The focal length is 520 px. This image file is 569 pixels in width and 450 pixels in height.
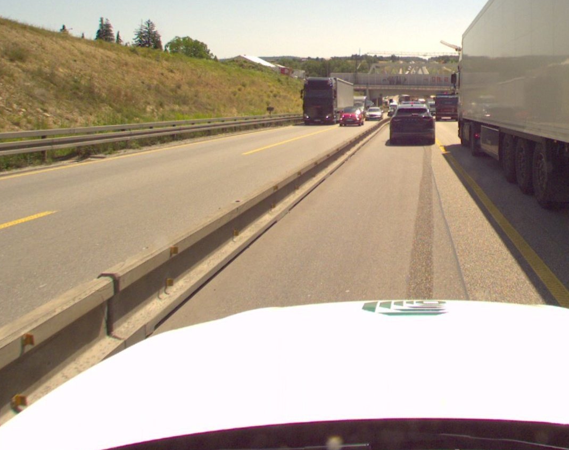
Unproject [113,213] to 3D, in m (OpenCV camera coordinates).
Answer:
(-2.36, -0.24, 8.35)

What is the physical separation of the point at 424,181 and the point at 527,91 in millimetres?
3249

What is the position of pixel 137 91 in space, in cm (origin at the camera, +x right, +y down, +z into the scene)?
(-872, -815, 3337)

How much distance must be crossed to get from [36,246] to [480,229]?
5.08 metres

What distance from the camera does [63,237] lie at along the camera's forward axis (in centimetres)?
698

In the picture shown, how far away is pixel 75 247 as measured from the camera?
6445mm

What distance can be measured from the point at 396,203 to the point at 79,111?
2103 centimetres

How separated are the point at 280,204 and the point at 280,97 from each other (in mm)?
62311

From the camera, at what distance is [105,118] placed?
25.0 metres

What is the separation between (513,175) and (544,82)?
9.78 ft

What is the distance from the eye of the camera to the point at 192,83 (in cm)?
4289

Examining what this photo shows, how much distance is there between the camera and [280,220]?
23.8 feet

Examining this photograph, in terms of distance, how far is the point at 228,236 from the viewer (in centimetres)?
564

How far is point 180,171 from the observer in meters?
13.3

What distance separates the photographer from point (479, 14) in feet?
39.4

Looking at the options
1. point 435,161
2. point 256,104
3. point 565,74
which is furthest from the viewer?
point 256,104

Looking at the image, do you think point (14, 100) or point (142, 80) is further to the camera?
point (142, 80)

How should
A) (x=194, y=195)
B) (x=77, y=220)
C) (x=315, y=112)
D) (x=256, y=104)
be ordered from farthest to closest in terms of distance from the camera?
(x=256, y=104)
(x=315, y=112)
(x=194, y=195)
(x=77, y=220)

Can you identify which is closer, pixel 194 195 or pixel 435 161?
pixel 194 195

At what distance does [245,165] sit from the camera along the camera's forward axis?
14371 millimetres

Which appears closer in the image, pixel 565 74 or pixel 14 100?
pixel 565 74

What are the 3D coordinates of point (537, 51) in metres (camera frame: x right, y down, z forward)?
(3.59, -2.33, 6.52)

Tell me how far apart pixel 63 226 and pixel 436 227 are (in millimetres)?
4869
